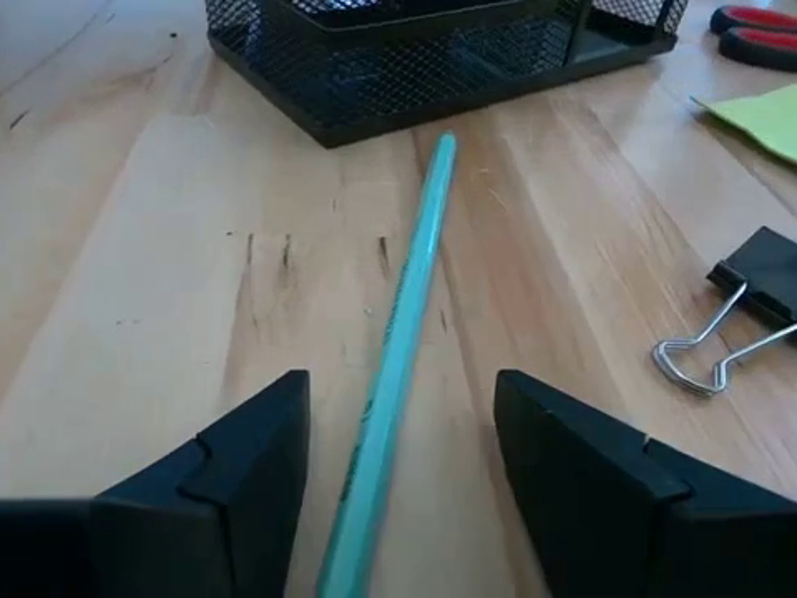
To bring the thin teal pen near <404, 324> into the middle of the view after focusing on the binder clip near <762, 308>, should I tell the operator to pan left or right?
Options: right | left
left
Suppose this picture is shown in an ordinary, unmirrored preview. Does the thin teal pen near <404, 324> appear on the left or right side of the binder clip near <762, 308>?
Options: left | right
left
